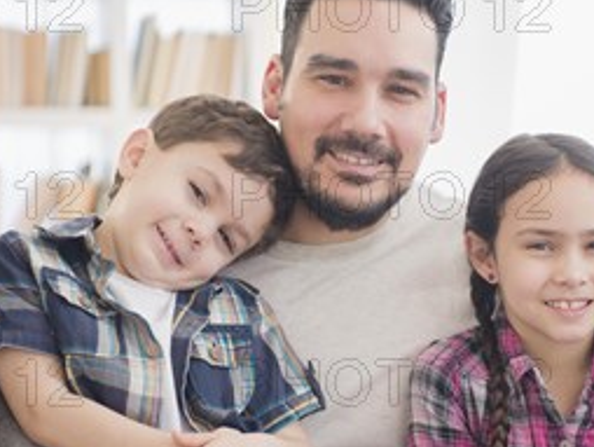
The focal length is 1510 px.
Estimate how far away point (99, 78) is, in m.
4.656
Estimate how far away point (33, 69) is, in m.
4.598
